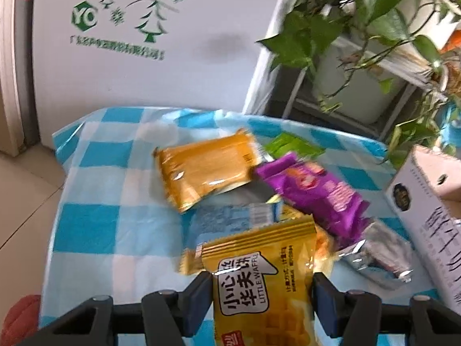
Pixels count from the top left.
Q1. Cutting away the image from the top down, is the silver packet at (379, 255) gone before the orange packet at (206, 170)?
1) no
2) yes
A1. 1

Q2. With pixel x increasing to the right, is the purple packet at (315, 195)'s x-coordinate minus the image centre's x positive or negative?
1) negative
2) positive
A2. 2

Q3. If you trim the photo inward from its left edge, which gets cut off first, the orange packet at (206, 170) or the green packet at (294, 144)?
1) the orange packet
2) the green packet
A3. 1

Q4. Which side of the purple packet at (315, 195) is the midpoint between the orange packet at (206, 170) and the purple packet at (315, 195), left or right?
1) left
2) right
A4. 1

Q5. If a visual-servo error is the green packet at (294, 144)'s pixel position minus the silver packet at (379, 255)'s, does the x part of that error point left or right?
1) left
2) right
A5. 1

